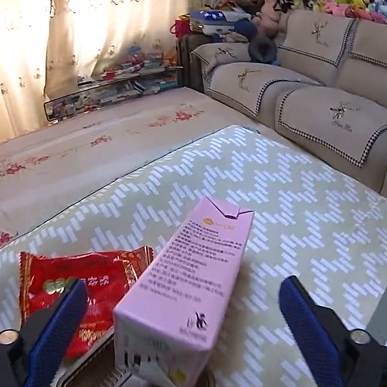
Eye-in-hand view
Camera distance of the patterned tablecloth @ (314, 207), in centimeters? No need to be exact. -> Roughly 25 centimeters from the viewpoint.
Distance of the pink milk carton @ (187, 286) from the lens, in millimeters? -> Roughly 104 millimeters.
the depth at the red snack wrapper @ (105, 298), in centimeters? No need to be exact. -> 16 centimeters from the camera.
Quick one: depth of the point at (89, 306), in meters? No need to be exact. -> It's about 0.15 meters away.
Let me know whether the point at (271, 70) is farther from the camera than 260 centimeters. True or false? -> False.
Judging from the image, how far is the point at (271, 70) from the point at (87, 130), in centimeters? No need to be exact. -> Straight line: 133 centimeters.
